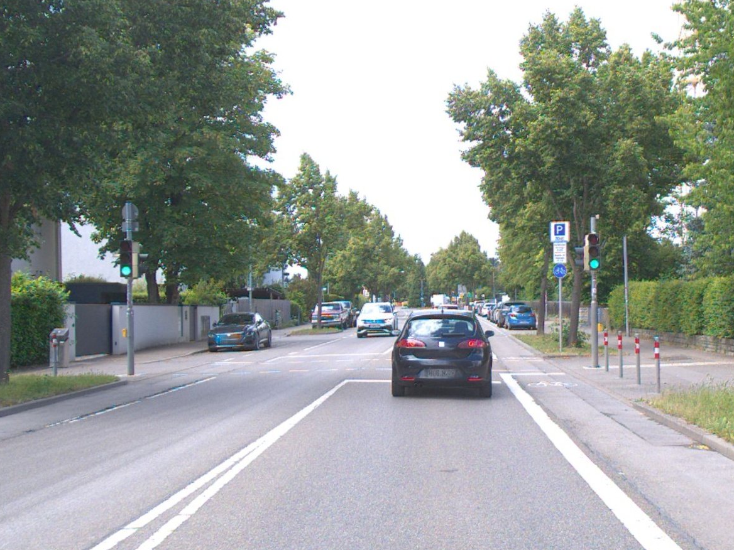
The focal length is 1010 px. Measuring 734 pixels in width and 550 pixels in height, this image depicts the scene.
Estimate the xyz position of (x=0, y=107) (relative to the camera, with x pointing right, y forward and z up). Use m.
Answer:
(-5.72, 16.50, 2.50)

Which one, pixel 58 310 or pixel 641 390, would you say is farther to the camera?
pixel 58 310

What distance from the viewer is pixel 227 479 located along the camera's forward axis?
905 cm

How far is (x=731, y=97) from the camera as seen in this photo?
81.0 feet

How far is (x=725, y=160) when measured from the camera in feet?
77.5

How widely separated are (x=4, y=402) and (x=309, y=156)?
46.9 metres

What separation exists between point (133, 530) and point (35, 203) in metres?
12.1

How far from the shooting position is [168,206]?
4692 cm

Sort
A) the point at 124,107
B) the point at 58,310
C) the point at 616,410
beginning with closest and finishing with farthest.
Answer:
1. the point at 616,410
2. the point at 124,107
3. the point at 58,310

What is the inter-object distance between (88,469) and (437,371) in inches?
286

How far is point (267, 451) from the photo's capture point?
10897 millimetres

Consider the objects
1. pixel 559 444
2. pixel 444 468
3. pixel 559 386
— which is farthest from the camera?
pixel 559 386

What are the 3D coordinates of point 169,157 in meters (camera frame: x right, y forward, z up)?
(-7.74, 41.03, 4.43)

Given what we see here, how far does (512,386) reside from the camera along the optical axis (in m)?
19.7

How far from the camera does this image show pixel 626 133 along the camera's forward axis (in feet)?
108

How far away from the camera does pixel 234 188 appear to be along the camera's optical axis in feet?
138

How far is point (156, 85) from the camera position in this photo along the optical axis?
18.7m

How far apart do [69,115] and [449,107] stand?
16.6 m

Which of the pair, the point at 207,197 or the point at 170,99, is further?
the point at 207,197

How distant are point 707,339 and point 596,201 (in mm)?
5991

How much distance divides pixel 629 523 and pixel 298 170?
5637 centimetres

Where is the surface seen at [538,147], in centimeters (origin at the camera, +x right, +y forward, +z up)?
(553, 3259, 393)

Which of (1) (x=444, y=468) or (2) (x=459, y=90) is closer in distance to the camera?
(1) (x=444, y=468)
